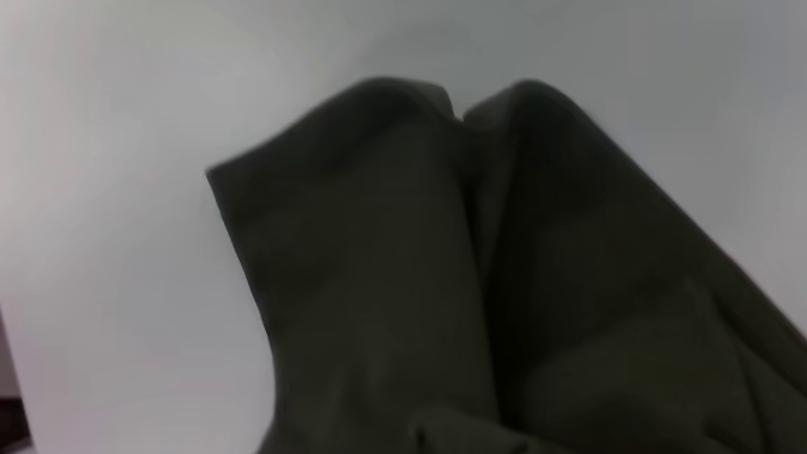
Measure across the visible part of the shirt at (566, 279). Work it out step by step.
True size ≈ 17.4 cm
Endpoints: (247, 279), (750, 279)
Apparent size = 750 − 247 = 503 px
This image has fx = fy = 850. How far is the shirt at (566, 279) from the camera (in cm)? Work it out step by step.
Distance = focal length × true size / apparent size = 850 × 17.4 / 503 = 29.4 cm
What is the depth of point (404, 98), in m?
0.316
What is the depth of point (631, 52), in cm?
31.1
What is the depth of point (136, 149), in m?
0.362
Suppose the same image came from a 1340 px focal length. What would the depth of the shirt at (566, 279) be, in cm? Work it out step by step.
Distance = focal length × true size / apparent size = 1340 × 17.4 / 503 = 46.4 cm
